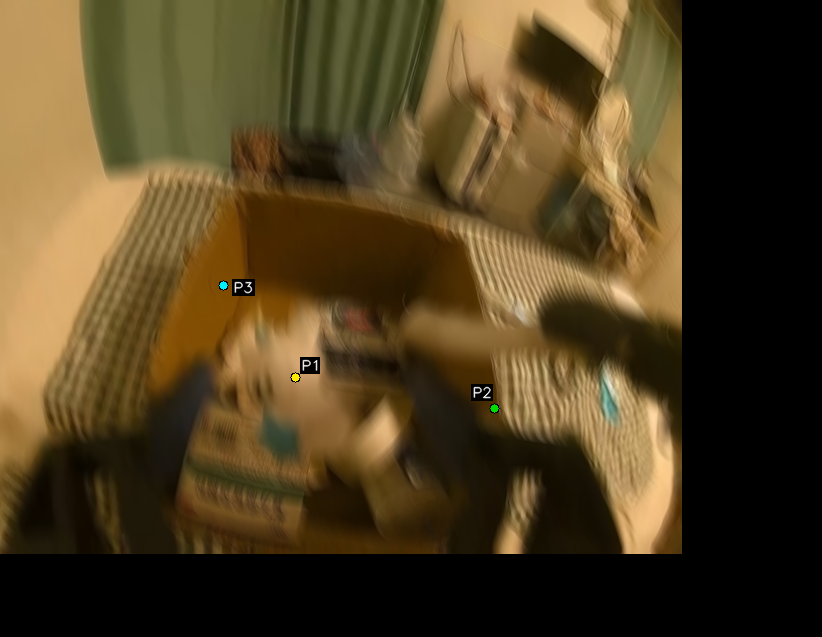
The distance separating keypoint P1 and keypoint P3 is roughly 4.2 inches.
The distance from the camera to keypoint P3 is 10.1 inches.
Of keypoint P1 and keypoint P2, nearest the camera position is keypoint P2.
